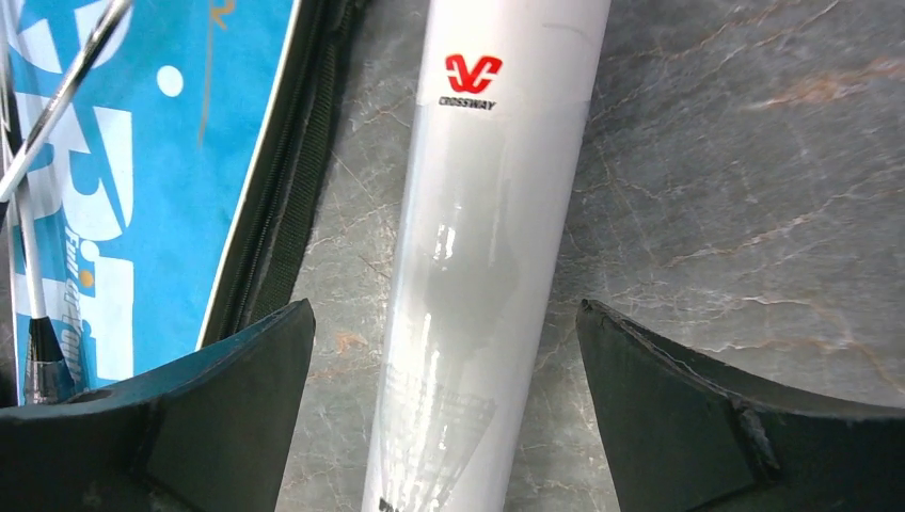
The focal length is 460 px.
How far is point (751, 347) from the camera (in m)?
0.19
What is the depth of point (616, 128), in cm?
19.7
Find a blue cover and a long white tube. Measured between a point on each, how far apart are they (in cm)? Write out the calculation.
Blue cover: at (140, 171), depth ~ 26.3 cm
Long white tube: at (510, 58), depth ~ 14.7 cm
Gap across the image ~ 19.8 cm
Depth gap = 26.3 - 14.7 = 11.6 cm
Straight-line distance = sqrt(gap across the image**2 + depth gap**2) = sqrt(19.8**2 + 11.6**2) = 22.9 cm
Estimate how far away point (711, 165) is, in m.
0.19
